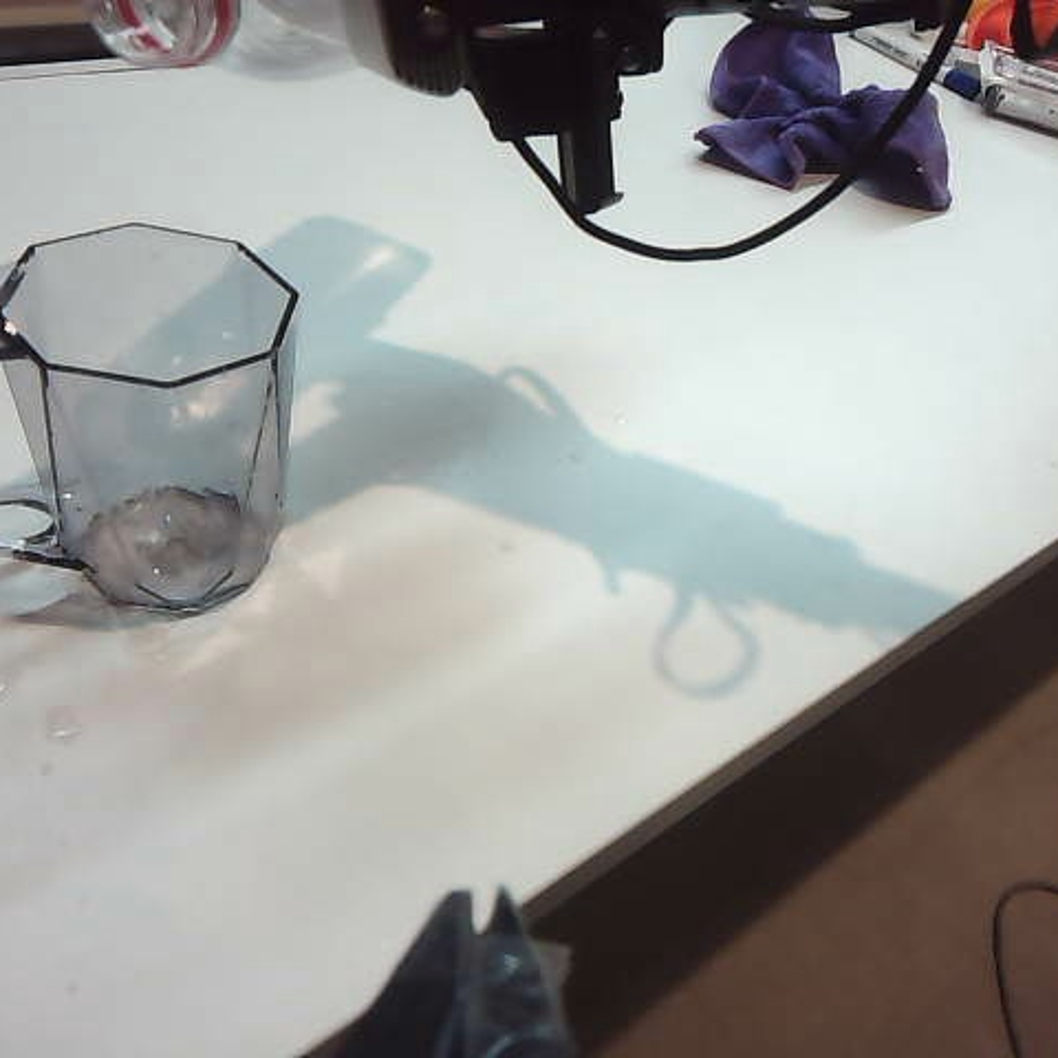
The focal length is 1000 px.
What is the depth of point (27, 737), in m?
0.296
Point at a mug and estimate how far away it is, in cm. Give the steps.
Position in the image: (139, 340)
Endpoints: (74, 567), (96, 233)
Span in pixels = √((96 - 74)² + (567 - 233)²) = 335 px
Physical span ≈ 10.4 cm
Distance = focal length × physical span / span in pixels = 1000 × 10.4 / 335 = 31.0 cm
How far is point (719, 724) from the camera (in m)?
0.349
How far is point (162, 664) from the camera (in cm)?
32.2
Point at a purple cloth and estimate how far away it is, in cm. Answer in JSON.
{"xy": [774, 82], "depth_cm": 72.5}
